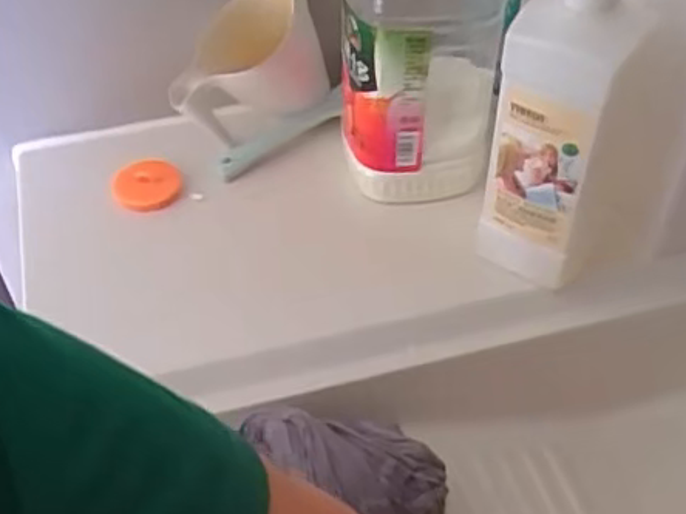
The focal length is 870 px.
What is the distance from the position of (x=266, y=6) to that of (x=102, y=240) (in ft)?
0.88

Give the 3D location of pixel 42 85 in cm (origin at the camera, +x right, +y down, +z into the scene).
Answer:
(-26.2, -14.9, 76.9)

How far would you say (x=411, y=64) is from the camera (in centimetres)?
63.1

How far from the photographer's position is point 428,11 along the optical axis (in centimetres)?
61.0

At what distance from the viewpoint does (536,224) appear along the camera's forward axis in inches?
24.73

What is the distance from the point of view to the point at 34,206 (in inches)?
31.70

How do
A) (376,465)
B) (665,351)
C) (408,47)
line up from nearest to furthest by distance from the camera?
(376,465) → (408,47) → (665,351)

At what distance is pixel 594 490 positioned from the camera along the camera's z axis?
2.198 feet

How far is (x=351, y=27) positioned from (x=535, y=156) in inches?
6.76

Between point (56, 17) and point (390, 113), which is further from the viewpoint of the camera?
point (56, 17)

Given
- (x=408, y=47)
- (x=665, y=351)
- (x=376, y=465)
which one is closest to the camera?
(x=376, y=465)

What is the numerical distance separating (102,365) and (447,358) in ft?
1.23

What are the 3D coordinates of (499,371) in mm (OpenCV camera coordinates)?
(121, 88, 665)

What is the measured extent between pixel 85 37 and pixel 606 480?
561mm

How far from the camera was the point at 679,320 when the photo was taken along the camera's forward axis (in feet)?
2.25

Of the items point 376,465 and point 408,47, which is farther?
point 408,47

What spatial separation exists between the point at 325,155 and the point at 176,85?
136mm

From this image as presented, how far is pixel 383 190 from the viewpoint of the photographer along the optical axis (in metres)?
0.73

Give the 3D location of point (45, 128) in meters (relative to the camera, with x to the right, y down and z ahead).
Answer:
(-0.265, -0.114, 0.783)

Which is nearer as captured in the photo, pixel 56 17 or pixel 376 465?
pixel 376 465

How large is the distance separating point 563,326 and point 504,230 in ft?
0.29

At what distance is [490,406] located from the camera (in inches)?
26.95

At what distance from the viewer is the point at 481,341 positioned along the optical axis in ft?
2.14
